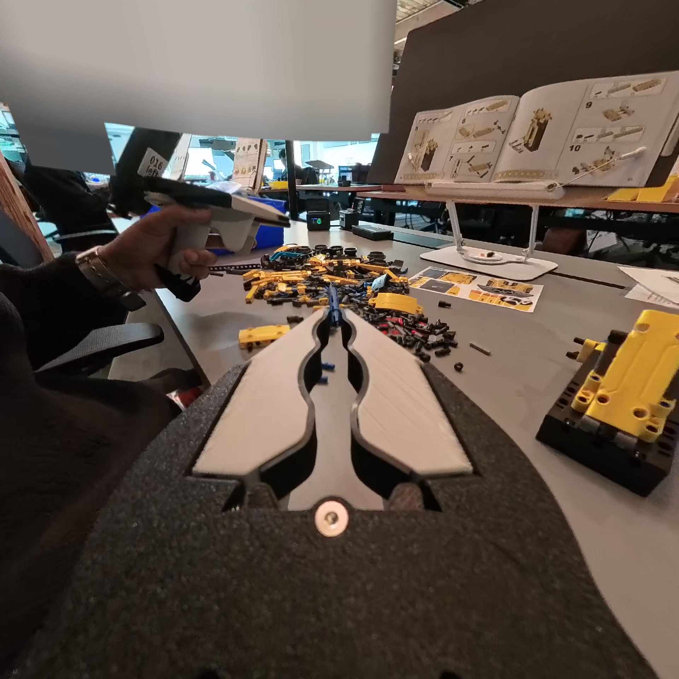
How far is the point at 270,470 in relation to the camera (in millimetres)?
65

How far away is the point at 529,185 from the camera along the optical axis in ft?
1.36

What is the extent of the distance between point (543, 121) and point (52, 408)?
649 millimetres

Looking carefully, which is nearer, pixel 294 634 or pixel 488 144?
pixel 294 634

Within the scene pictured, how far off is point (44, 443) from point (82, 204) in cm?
195.9

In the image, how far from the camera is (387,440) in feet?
0.23

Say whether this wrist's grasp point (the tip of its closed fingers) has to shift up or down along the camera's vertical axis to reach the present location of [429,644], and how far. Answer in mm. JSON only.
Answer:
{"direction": "down", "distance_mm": 56}

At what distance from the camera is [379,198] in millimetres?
2494

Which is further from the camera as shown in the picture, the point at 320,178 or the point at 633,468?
the point at 320,178

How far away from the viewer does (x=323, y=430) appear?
0.675ft

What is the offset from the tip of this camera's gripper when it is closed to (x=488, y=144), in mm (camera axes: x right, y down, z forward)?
(239, -298, 304)

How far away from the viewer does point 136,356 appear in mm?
1115

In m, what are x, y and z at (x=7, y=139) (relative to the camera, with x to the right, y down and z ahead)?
(-4.457, -2.683, 3.822)

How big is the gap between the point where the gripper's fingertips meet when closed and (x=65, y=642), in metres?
0.13

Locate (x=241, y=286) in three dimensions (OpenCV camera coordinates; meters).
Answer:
(-0.161, -0.087, 0.470)

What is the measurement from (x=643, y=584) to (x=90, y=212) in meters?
2.23

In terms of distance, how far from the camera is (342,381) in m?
0.25

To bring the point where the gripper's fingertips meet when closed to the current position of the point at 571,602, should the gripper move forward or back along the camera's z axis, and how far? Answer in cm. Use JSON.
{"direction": "back", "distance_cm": 10.7}

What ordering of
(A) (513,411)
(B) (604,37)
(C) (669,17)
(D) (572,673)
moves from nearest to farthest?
1. (D) (572,673)
2. (A) (513,411)
3. (C) (669,17)
4. (B) (604,37)

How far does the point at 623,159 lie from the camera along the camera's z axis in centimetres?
36.1

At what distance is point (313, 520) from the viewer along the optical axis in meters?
0.05

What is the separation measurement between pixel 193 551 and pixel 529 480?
0.07m

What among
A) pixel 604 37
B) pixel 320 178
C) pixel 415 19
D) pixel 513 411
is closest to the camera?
pixel 513 411

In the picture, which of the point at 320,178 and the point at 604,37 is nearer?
the point at 604,37

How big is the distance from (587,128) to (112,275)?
61.4cm

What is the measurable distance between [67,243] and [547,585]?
6.203 ft

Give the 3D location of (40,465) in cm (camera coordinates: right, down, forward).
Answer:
(-19.0, 8.0, 18.1)
